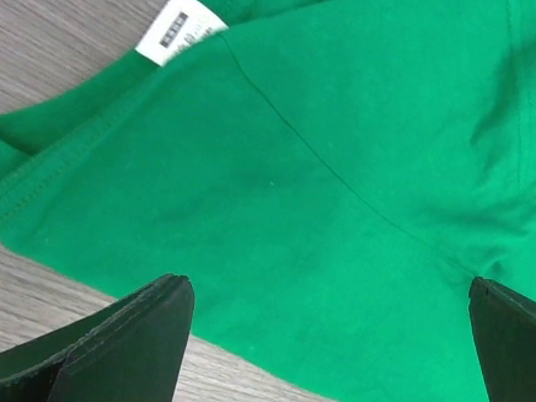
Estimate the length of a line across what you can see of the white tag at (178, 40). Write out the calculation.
True span: about 3.0 cm
Edges: (162, 64), (203, 5)
Span in pixels = sqrt((203 - 162)^2 + (64 - 5)^2) = 72 px
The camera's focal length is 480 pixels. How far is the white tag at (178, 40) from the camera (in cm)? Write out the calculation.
Depth = focal length * true span / span in pixels = 480 * 3.0 / 72 = 20.0 cm
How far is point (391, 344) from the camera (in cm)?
27.1
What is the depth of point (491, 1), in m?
0.249
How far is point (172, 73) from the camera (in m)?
0.197
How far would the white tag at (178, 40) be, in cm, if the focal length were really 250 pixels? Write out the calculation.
Depth = focal length * true span / span in pixels = 250 * 3.0 / 72 = 10.4 cm
